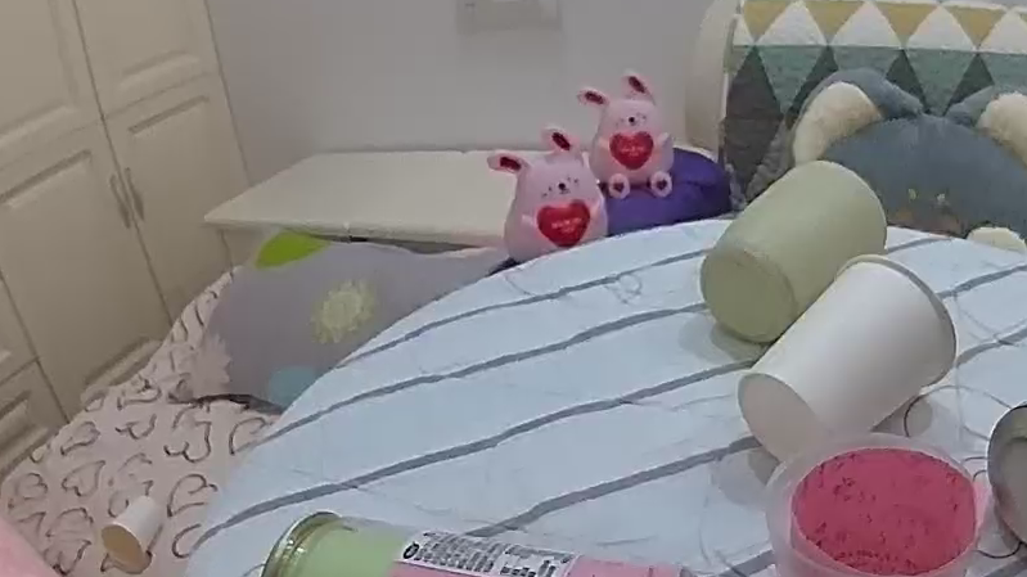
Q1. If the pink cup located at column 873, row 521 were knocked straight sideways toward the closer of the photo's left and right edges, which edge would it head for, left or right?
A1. right

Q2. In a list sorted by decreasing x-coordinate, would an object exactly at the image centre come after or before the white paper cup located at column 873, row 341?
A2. after

